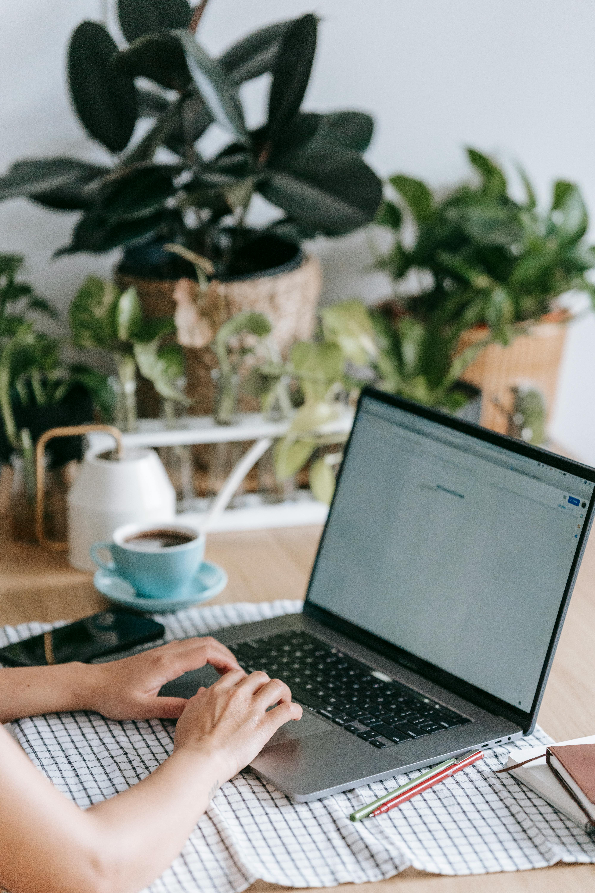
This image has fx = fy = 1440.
How much farther off is the spot at column 45, row 498 than the laptop keyboard seen at column 346, row 688?
A) 1.4 meters
B) 2.7 meters
C) 0.4 meters
D) 0.8 meters
C
How far is the blue saucer seen at column 191, row 595 from where the picture was taken?
A) 0.4 meters
B) 0.8 meters
C) 1.6 meters
D) 0.2 meters
C
The light blue cup seen at column 152, row 561 is less than 2 meters from camera, true?
A) No
B) Yes
B
depth from camera for the wicker basket planter seen at column 227, row 302
A) 1.8 meters
B) 3.3 meters
A
In the actual world, the white ceramic pitcher seen at column 106, row 493 is how far from the red pen seen at column 430, row 781?
A) 3.7 meters
B) 0.6 meters
C) 2.0 meters
D) 1.1 meters
B
distance from the wicker basket planter seen at column 227, row 302 to the light blue cup seen at column 152, row 561?
A) 0.7 meters
B) 0.4 meters
B
If I'm looking through this camera, how far away is the red pen seen at column 430, row 781?
A) 0.9 meters
B) 0.6 meters
C) 0.4 meters
D) 1.3 meters
D
Which object has the greater depth, the spot at column 514, row 233 or the spot at column 342, row 504?
A) the spot at column 514, row 233
B) the spot at column 342, row 504
A
